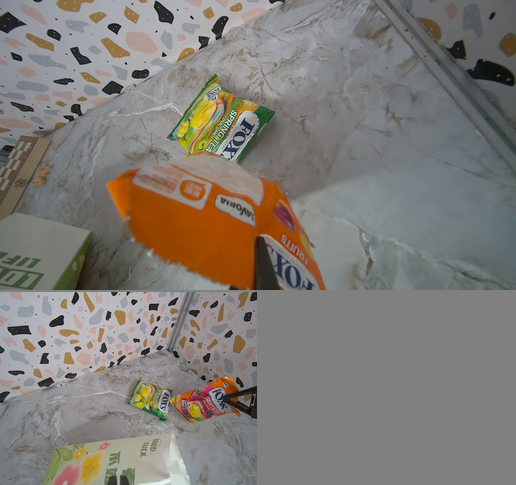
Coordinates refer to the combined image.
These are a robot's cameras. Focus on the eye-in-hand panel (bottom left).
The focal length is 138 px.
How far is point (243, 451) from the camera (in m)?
0.450
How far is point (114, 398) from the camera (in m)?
0.538
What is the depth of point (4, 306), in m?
0.354
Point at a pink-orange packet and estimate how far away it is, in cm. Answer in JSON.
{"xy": [201, 402], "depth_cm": 39.0}
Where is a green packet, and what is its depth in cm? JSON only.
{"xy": [149, 401], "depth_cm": 49.6}
